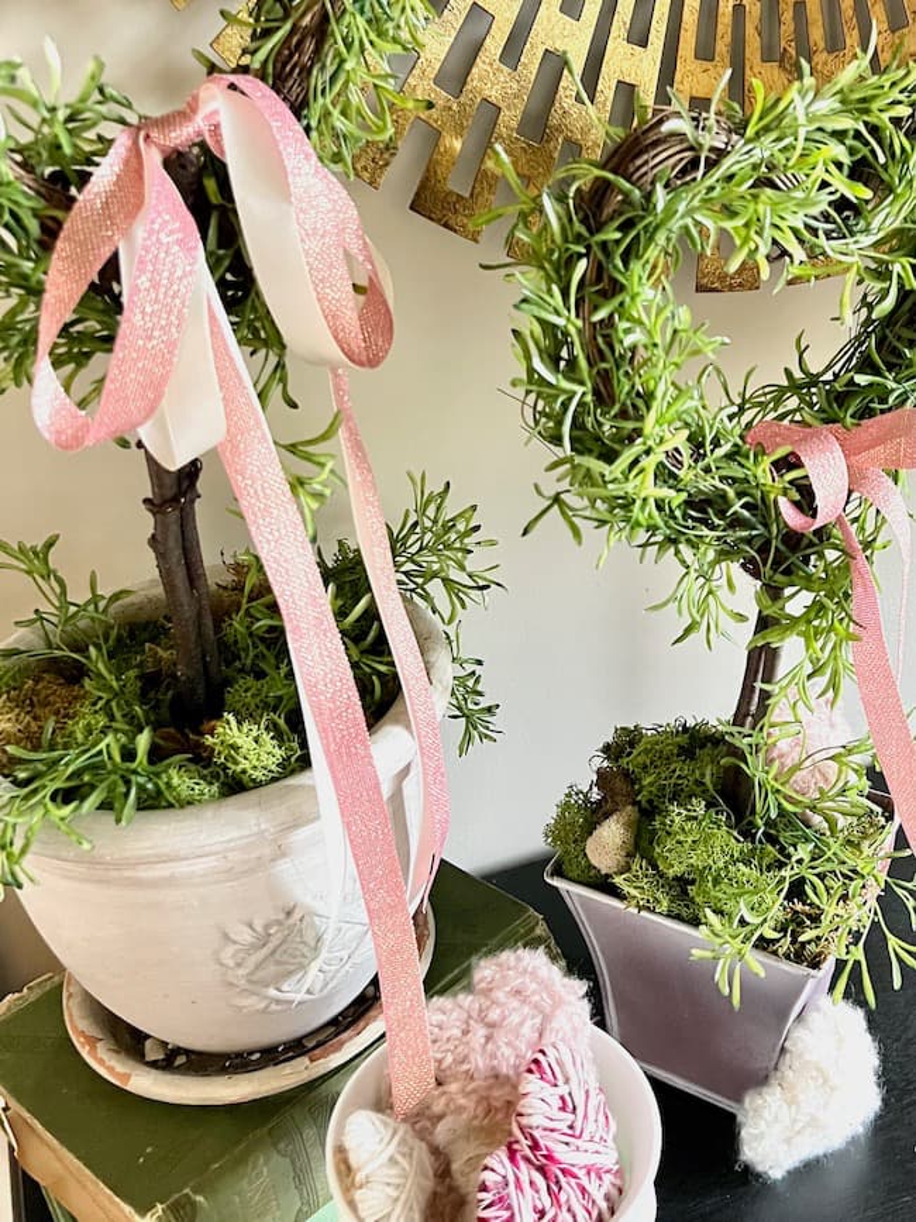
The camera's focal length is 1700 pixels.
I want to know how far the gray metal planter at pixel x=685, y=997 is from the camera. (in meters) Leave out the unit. 0.637
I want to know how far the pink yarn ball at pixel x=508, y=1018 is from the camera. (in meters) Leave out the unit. 0.536
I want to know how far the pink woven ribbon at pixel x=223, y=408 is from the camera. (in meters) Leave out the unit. 0.493
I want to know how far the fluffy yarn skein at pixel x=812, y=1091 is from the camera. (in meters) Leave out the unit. 0.618
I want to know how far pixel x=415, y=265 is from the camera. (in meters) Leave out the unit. 0.656
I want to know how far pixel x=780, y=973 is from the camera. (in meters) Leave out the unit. 0.603
